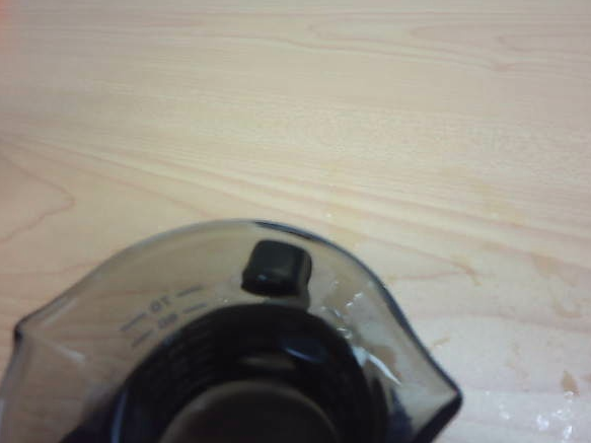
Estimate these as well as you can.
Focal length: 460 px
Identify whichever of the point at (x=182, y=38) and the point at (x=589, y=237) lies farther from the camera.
The point at (x=182, y=38) is deeper.
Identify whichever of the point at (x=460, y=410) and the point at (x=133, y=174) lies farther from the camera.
The point at (x=133, y=174) is deeper.
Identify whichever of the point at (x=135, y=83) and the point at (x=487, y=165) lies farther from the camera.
The point at (x=135, y=83) is deeper.
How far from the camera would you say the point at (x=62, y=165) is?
It's 22.3 cm away.
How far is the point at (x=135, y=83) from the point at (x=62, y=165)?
It's about 7.9 cm.
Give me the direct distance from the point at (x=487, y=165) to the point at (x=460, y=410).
They're about 10.3 cm apart.
